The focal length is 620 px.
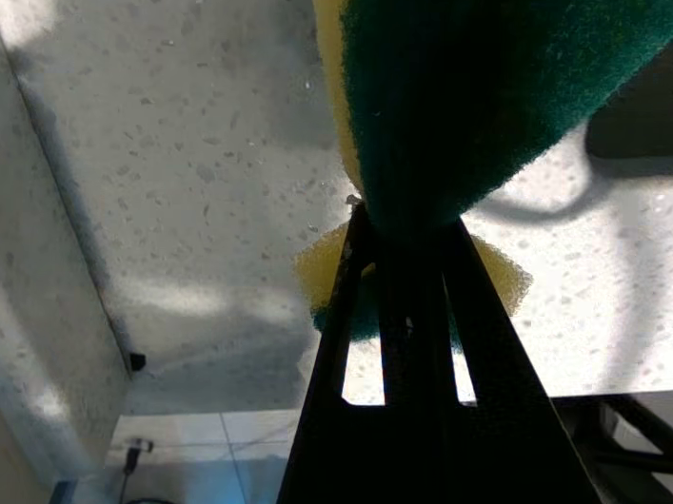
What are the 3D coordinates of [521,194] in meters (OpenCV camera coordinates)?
(0.056, -0.017, 0.187)

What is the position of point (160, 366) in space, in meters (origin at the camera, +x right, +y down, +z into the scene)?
(-0.065, 0.042, 0.230)

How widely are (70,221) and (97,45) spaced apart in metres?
0.06

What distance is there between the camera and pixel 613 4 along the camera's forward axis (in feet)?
0.30

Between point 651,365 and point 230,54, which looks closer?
point 230,54

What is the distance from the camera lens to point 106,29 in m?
0.16

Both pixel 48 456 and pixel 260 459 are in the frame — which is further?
pixel 260 459

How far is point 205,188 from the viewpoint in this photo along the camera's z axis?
0.18m

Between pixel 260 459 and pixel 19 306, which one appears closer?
pixel 19 306

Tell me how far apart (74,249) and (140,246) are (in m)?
0.02

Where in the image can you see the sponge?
(482, 52)

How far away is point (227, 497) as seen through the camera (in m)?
1.60

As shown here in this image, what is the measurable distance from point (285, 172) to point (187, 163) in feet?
0.09

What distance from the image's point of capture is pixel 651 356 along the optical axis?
226mm

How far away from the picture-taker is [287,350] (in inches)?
8.84

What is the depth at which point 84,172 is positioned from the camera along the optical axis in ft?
0.59

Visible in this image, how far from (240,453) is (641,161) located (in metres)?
1.46

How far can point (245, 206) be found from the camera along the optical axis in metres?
0.19
